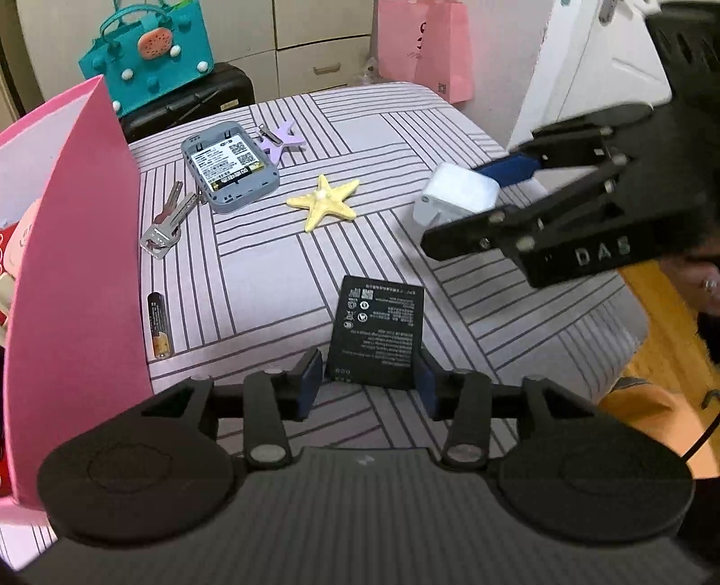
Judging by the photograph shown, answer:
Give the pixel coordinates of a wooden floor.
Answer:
(651, 323)

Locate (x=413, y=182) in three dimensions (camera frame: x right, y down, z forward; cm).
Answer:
(4.0, -7.8, 26.5)

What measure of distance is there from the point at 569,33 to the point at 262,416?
803mm

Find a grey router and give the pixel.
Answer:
(228, 165)

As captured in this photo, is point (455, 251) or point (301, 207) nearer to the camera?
point (455, 251)

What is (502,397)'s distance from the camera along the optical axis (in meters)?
0.091

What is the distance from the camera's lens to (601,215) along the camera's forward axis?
9.5cm

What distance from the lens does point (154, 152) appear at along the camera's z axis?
0.277m

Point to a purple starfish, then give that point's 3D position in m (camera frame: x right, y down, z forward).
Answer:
[281, 137], at (-0.072, -0.122, 0.269)

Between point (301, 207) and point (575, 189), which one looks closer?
point (575, 189)

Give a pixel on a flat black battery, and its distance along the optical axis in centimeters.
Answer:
(376, 330), 18.0 centimeters

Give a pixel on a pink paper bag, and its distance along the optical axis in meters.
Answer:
(425, 40), 0.674 meters

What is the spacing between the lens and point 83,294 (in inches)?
4.32

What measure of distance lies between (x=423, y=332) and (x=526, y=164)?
117 millimetres

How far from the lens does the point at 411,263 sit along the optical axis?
0.712ft

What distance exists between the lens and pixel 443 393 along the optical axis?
0.105 m

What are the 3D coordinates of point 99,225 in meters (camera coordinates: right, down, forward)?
(-0.148, -0.029, 0.144)

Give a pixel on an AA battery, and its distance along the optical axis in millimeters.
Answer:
(159,323), 171 millimeters

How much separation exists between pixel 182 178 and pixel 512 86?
68.6cm

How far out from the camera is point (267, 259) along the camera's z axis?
0.696ft

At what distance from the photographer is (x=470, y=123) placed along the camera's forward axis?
1.106ft

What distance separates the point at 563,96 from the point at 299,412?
85.3 cm

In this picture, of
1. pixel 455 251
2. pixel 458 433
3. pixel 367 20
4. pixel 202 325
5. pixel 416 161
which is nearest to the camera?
pixel 458 433
